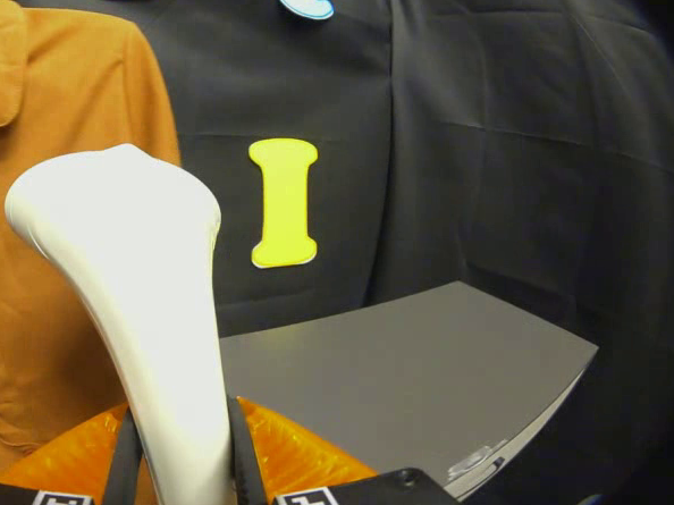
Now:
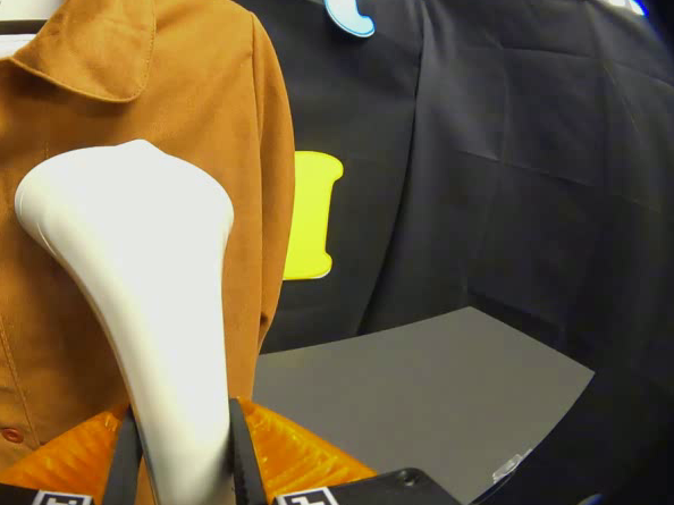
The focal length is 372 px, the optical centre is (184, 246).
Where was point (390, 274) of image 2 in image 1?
[386, 254]
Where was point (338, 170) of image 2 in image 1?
[312, 154]
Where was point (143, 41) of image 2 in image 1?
[15, 74]
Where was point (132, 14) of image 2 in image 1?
[8, 52]
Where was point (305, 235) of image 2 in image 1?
[284, 221]
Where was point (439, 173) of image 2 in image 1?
[423, 147]
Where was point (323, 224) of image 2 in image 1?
[303, 209]
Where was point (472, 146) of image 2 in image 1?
[453, 117]
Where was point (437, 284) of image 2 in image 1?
[434, 261]
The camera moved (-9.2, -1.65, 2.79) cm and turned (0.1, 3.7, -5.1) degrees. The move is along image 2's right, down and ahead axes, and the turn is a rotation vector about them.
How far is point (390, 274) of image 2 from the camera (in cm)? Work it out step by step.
Match in image 1: (386, 254)
Lens distortion: too large to triangulate
Depth ≈ 98.5 cm
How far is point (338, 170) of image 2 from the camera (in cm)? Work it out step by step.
Match in image 1: (312, 154)
Lens distortion: too large to triangulate
Depth ≈ 79.7 cm
